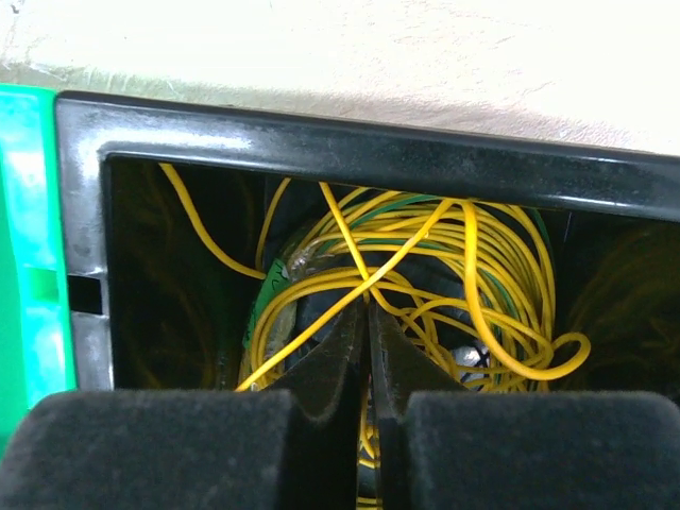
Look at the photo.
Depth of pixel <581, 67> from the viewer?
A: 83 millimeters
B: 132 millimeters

B

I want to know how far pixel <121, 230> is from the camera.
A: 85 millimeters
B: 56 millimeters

A

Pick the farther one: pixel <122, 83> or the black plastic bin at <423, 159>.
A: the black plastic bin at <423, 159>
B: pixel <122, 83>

B

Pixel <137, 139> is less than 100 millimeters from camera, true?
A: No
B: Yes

B

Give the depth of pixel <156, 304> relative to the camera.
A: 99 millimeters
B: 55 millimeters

A

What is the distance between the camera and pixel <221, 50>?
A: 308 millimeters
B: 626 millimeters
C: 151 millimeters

C

